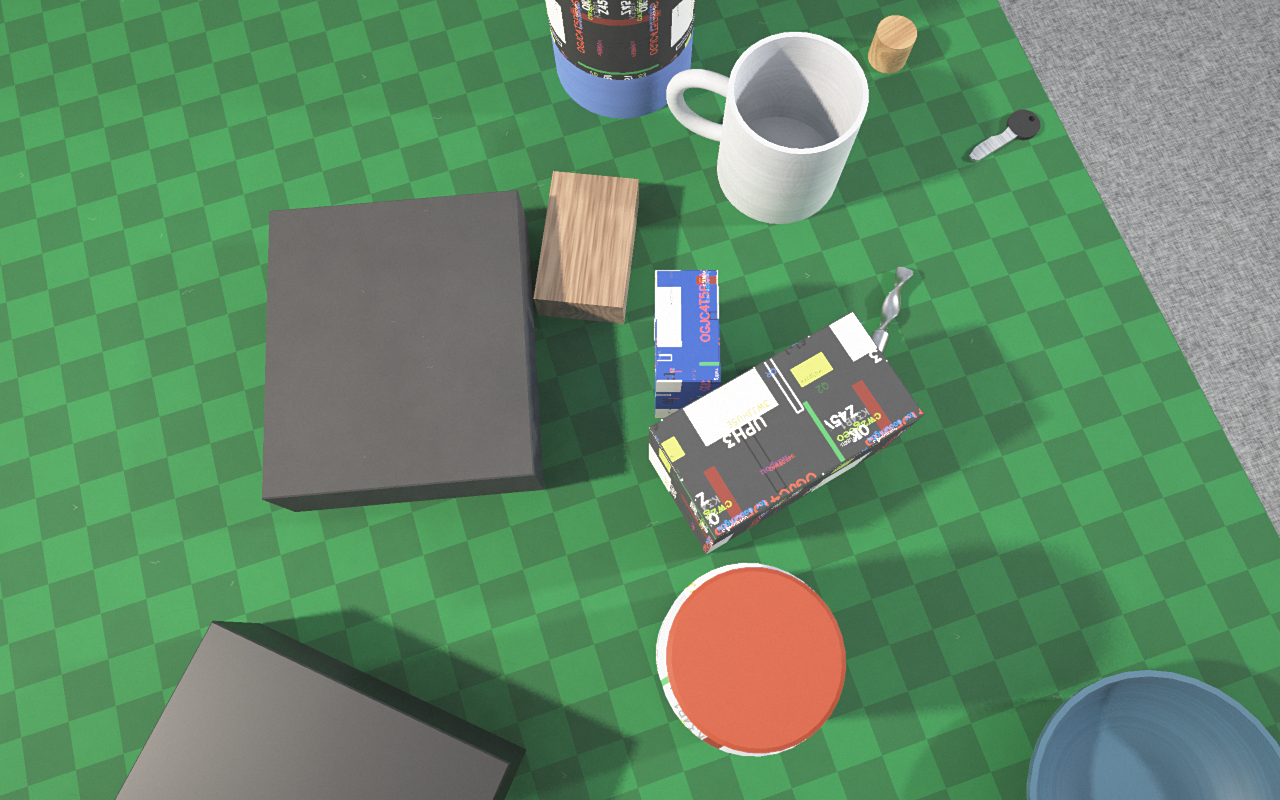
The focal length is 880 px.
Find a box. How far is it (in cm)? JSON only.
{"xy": [685, 338], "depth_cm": 44.6}
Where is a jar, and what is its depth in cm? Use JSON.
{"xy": [751, 659], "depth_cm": 34.1}
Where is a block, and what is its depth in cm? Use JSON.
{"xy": [587, 247], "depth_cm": 51.1}
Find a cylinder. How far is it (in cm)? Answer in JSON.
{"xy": [892, 44], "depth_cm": 54.8}
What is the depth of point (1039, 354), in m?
0.519
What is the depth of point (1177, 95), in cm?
157.1
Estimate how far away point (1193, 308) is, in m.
1.464
